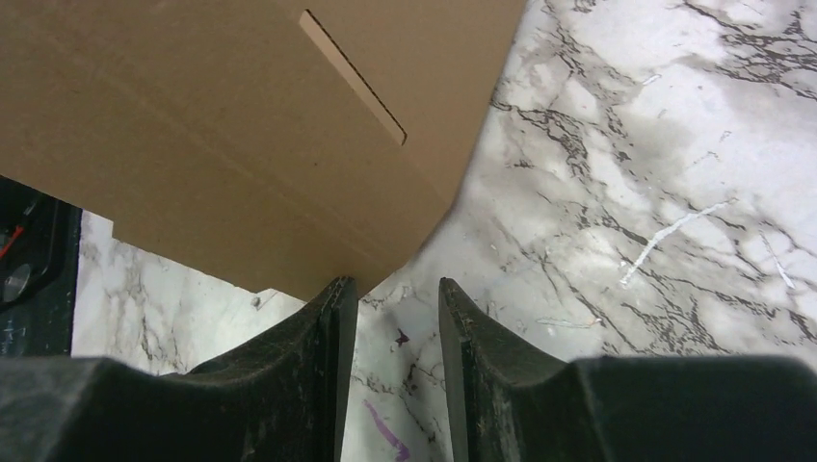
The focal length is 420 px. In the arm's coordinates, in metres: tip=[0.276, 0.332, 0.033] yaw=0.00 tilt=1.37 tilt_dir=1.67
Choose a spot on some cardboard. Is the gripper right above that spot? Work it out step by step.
Cardboard: at (256, 125)
Where the gripper would land: (419, 302)
Gap right in the picture ≈ -0.005 m
Gap up in the picture ≈ 0.021 m
Picture right, in the arm's axes = (cos(yaw), sin(yaw)) = (cos(0.00), sin(0.00)) = (1.000, 0.000)
Picture up, in the arm's axes = (-sin(yaw), cos(yaw)) = (0.000, 1.000)
Move = gap right × picture right + gap up × picture up = -0.005 × (1.000, 0.000) + 0.021 × (0.000, 1.000) = (-0.005, 0.021) m
Target = tip + move = (0.276, 0.332) + (-0.005, 0.021) = (0.271, 0.353) m
Distance to move = √((-0.005)² + 0.021²) = 0.022 m
Lined up (within 0.02 m)? 0.022 ≥ 0.02, so no
